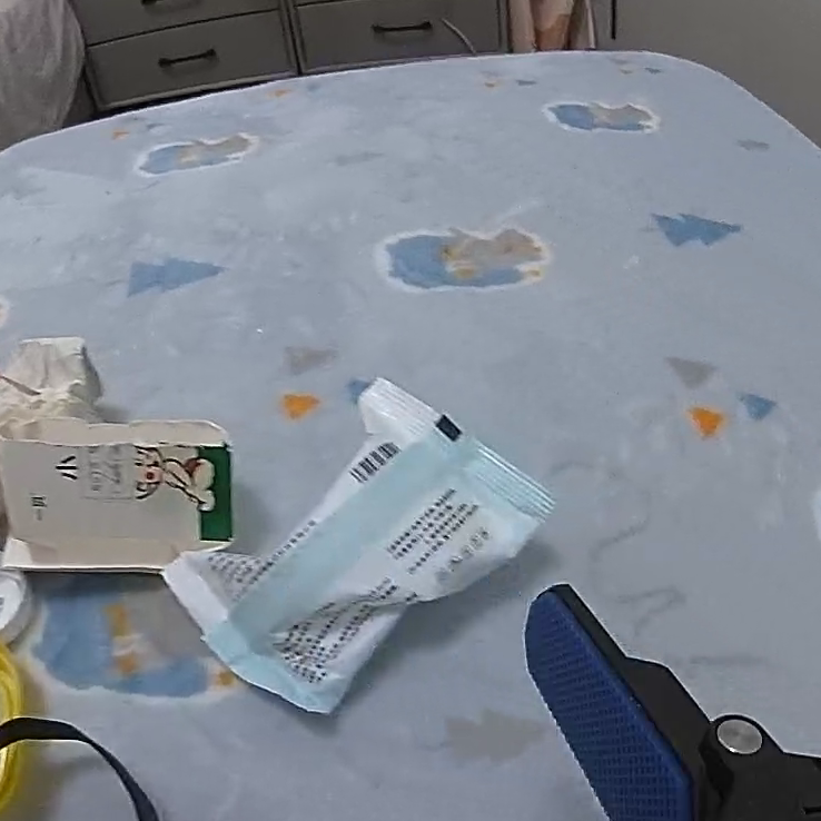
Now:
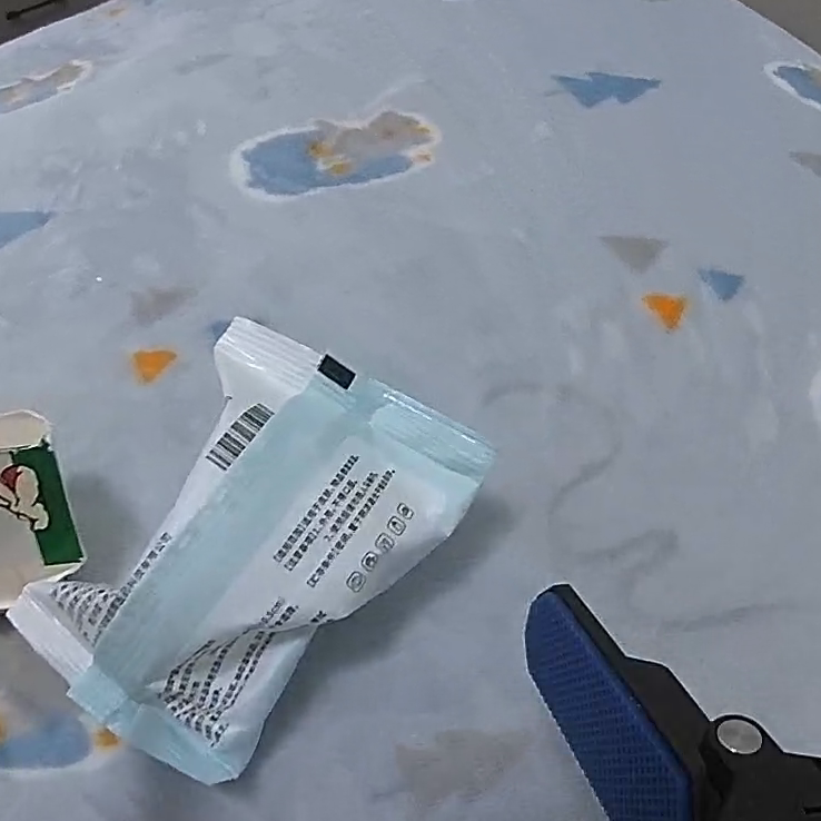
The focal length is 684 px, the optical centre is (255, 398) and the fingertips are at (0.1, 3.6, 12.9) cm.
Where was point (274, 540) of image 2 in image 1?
[389, 538]
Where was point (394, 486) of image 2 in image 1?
[478, 516]
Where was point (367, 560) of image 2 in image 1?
[452, 561]
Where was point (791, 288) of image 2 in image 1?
[816, 415]
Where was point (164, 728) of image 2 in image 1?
[275, 672]
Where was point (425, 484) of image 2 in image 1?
[500, 519]
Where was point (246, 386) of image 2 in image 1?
[382, 428]
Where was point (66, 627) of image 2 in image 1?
[211, 588]
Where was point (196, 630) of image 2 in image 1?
[317, 597]
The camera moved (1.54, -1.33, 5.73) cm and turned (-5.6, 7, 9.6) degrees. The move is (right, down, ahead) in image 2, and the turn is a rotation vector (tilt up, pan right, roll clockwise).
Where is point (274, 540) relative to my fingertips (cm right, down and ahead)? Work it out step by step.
Match in image 1: (389, 538)
Lens distortion: small
Corrected for the turn = (389, 538) rotated by (5.6, -7, -9.6) degrees = (318, 451)
Parallax in y = 451 − 540 = -89 px
Pixels from centre = 451 − 398 = 53 px
Depth = (focal length × move down − pixels from centre × move ahead) / parallax = (684 × (-1.33) − 53 × 5.73) / (-89) = (-909.72 − 303.69) / (-89) = -1213.41 / (-89) = 13.6 cm
Right of the camera = (x − centre x) × depth / focal length = (274 − 255) × 13.6 / 684 = 0.4 cm
Down from the camera = (y − centre y) × depth / focal length = (540 − 398) × 13.6 / 684 = 2.8 cm
From the fingertips = (right, down, depth) − fingertips = (0.4, 2.8, 13.6) − (0.1, 3.6, 12.9) = (0.3, -0.8, 0.7) cm
Between the fingers? maybe
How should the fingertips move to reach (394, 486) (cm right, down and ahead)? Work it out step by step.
Match in image 1: (478, 516)
Lens distortion: small
Corrected for the turn = (478, 516) rotated by (5.6, -7, -9.6) degrees = (398, 415)
Parallax in y = 415 − 486 = -71 px
Pixels from centre = 415 − 398 = 17 px
Depth = (focal length × move down − pixels from centre × move ahead) / parallax = (684 × (-1.33) − 17 × 5.73) / (-71) = (-909.72 − 97.41) / (-71) = -1007.13 / (-71) = 14.2 cm
Right of the camera = (x − centre x) × depth / focal length = (394 − 255) × 14.2 / 684 = 2.9 cm
Down from the camera = (y − centre y) × depth / focal length = (486 − 398) × 14.2 / 684 = 1.8 cm
From the fingertips = (right, down, depth) − fingertips = (2.9, 1.8, 14.2) − (0.1, 3.6, 12.9) = (2.8, -1.8, 1.3) cm
Between the fingers? no
